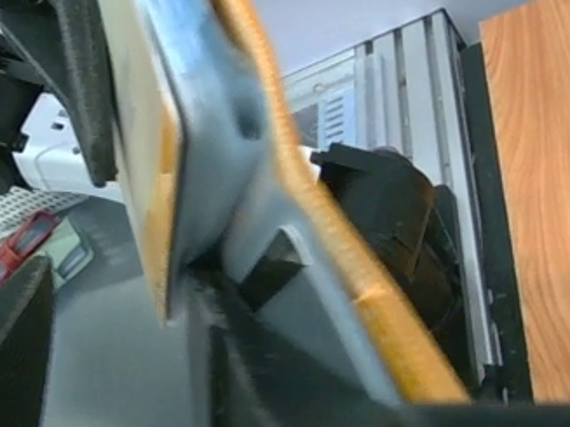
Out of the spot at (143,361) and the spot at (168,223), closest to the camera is the spot at (168,223).
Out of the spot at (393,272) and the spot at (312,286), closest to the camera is the spot at (312,286).
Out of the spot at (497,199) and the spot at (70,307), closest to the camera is the spot at (497,199).
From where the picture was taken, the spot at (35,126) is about 46.5 centimetres away.
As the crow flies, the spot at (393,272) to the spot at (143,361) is 31.7 centimetres.
